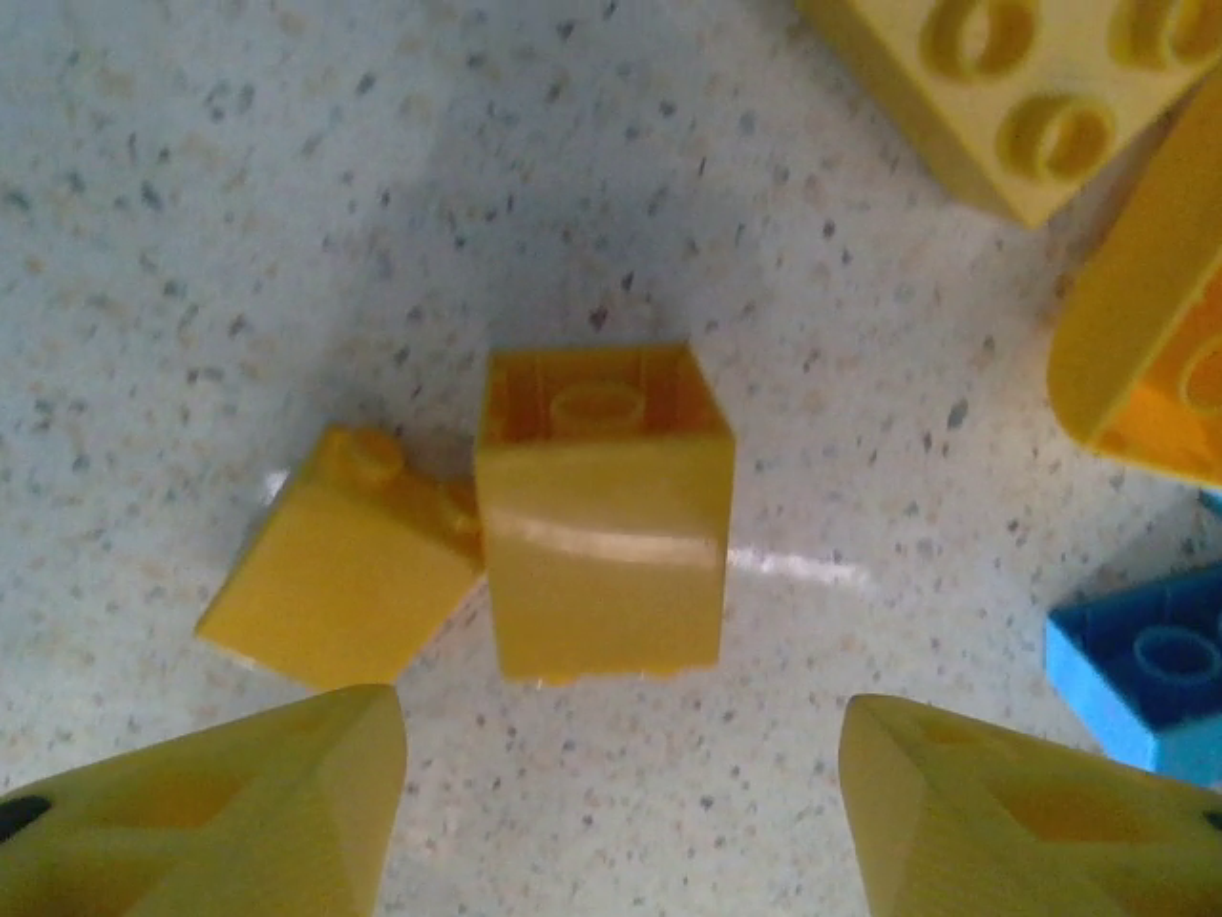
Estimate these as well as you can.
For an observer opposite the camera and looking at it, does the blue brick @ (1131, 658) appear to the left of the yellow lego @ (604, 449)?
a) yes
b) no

a) yes

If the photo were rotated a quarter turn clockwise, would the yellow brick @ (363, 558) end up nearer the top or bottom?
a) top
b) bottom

a) top

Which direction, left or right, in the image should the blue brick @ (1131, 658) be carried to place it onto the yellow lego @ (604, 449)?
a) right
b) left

b) left

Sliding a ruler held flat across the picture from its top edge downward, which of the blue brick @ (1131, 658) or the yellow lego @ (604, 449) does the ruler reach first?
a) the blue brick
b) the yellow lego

b) the yellow lego

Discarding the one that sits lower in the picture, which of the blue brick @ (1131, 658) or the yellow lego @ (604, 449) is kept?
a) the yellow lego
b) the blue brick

a) the yellow lego

